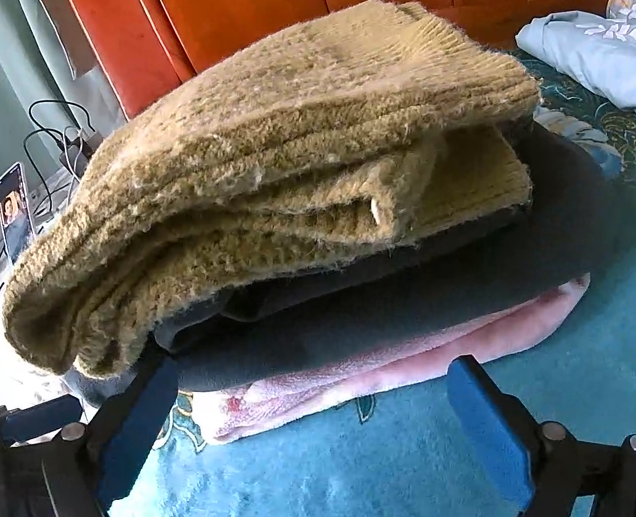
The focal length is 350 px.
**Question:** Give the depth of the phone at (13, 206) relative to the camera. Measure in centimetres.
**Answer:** 37

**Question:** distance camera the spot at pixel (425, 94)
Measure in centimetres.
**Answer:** 11

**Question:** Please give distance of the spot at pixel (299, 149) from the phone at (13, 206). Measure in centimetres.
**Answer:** 52

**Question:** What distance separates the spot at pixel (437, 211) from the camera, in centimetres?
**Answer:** 14

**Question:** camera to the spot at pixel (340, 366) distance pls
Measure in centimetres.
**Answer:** 19

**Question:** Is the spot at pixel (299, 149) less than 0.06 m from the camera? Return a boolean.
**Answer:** False

